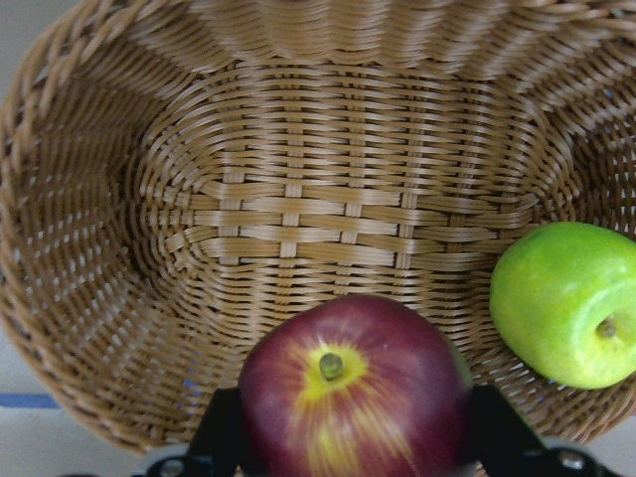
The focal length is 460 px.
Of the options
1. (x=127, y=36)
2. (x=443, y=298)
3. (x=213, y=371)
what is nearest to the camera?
(x=127, y=36)

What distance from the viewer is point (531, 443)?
0.372ft

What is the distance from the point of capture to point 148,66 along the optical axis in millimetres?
206

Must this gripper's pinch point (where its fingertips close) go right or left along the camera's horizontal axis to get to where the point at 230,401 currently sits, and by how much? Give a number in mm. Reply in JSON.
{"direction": "left", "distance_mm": 39}

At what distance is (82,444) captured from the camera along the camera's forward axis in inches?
11.48

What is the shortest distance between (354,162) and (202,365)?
0.142 m

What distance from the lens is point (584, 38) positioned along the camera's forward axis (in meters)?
0.206

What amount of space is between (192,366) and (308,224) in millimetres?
103

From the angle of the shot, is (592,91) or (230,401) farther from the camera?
(592,91)

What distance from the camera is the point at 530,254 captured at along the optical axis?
24.0cm

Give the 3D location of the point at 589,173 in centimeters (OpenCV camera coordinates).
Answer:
(16.2, -3.9, 27.7)

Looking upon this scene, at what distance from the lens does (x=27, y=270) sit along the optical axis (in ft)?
0.646

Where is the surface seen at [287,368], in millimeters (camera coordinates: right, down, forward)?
(-10, 40, 144)

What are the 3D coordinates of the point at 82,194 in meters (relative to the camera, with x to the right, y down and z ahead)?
(-0.115, -0.021, 0.223)

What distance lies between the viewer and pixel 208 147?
24.5cm

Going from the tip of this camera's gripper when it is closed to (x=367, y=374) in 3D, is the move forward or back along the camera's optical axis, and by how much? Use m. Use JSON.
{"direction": "back", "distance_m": 0.021}

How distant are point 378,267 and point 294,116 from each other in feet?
0.326

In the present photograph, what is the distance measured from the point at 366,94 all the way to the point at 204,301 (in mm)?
148

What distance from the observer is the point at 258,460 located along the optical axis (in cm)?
13.6

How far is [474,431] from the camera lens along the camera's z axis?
141mm

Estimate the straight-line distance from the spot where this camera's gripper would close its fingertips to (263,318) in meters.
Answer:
0.124

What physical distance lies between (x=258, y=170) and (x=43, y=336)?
128 millimetres

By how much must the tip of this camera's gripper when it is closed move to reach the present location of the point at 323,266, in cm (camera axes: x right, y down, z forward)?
(-1.0, -4.1, 10.9)

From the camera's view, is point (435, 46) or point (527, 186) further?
point (527, 186)

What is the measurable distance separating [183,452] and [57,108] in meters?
0.142

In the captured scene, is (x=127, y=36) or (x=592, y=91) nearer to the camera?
(x=127, y=36)

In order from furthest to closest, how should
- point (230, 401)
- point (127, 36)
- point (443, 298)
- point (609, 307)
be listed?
1. point (443, 298)
2. point (609, 307)
3. point (127, 36)
4. point (230, 401)
